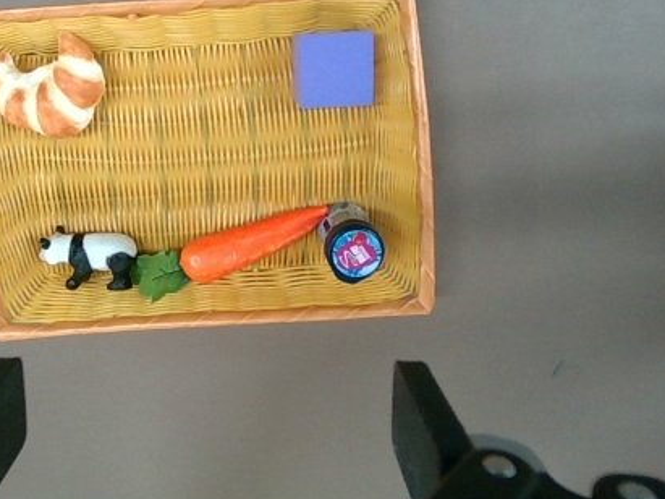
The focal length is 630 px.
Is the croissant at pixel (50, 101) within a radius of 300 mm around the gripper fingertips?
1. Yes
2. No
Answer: 2
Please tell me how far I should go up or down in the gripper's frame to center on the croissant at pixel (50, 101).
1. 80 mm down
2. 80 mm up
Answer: 2
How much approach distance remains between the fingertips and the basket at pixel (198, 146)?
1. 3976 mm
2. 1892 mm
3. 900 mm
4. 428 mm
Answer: 4
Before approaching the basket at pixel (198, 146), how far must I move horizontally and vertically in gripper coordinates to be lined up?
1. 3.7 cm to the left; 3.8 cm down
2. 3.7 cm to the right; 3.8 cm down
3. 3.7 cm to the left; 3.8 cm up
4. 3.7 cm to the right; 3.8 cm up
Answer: 3
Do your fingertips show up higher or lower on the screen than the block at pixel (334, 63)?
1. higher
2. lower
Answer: 2
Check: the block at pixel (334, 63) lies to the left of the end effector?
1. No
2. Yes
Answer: 1
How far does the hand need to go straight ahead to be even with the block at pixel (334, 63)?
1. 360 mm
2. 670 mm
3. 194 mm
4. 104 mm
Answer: 1
